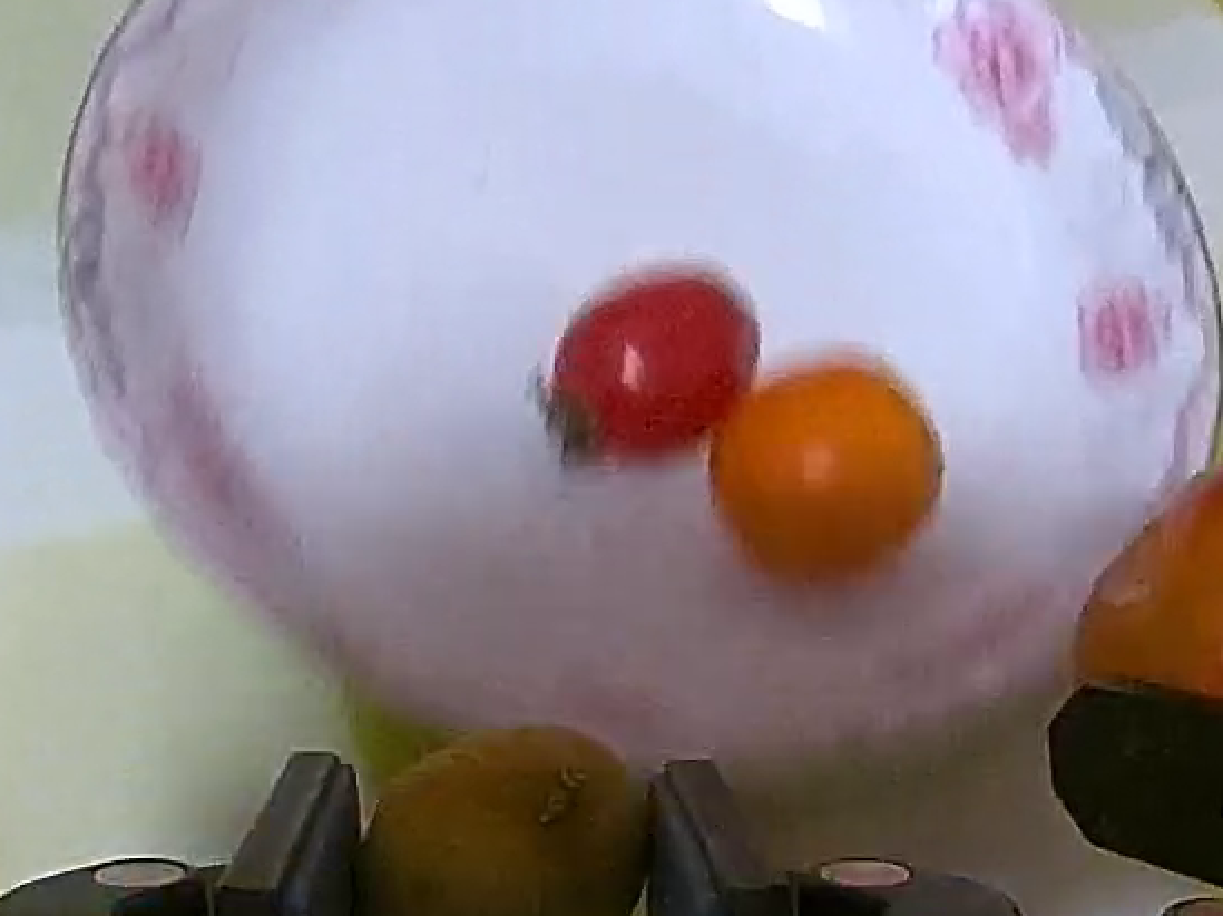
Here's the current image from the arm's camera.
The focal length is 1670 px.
**Question:** If you stood beside the camera facing the same way as the lens, which side is the orange tomato located at (x=823, y=464) on, right or left?
A. left
B. right
**Answer:** B

**Question:** If a loop walks image rows from top to bottom, which of the small brownish-green fruit located at (x=500, y=856) or the orange tomato located at (x=823, y=464) does it hit first?
A. the small brownish-green fruit
B. the orange tomato
**Answer:** B

**Question:** Which way would a fan aimed from the orange tomato located at (x=823, y=464) at the small brownish-green fruit located at (x=500, y=856) push the air, right or left as seen by the camera?
A. right
B. left
**Answer:** B

